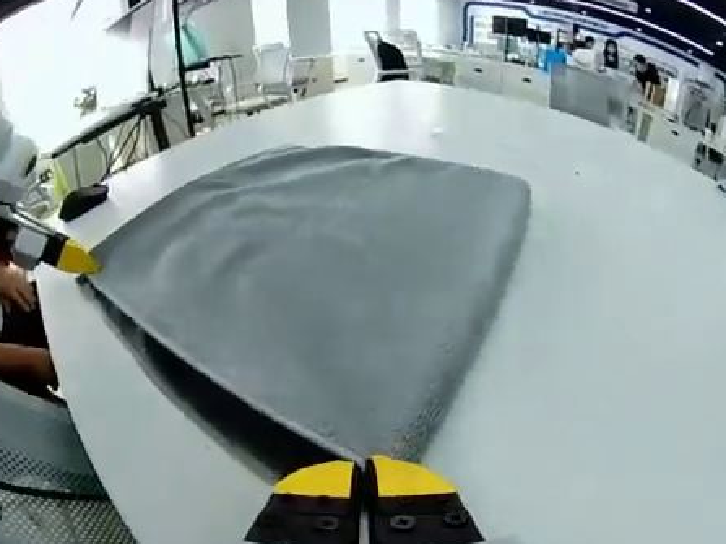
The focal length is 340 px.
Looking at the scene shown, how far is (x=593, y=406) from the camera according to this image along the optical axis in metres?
0.149

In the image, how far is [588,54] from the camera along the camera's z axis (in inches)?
91.84

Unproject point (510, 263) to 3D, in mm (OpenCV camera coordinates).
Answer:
(112, -8, 243)

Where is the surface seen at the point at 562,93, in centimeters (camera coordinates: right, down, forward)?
(136.6, -126.8, 183.6)

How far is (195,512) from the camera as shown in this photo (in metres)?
0.117

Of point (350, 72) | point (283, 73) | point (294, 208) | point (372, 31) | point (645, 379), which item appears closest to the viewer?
point (645, 379)

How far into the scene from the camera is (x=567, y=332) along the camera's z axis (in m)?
0.191

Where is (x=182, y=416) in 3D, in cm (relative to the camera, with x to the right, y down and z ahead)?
(-10.0, 7.8, 15.8)

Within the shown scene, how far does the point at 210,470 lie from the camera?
13.5 cm

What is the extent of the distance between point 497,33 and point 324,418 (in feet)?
22.245

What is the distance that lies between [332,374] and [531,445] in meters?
0.106

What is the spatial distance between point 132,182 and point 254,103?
281.1 cm

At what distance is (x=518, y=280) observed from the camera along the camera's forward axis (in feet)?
0.758

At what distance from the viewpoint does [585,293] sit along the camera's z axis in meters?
0.219

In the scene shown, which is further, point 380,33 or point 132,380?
point 380,33

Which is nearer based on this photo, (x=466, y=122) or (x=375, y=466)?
(x=375, y=466)

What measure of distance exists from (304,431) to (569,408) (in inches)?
5.44

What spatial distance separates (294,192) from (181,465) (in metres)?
0.263

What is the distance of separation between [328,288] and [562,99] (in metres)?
2.474

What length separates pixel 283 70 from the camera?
9.455 feet

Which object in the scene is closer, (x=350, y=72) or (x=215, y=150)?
(x=215, y=150)

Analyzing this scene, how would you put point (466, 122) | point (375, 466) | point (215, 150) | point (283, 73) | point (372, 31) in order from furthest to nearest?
point (283, 73)
point (372, 31)
point (466, 122)
point (215, 150)
point (375, 466)

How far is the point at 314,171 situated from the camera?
14.51 inches
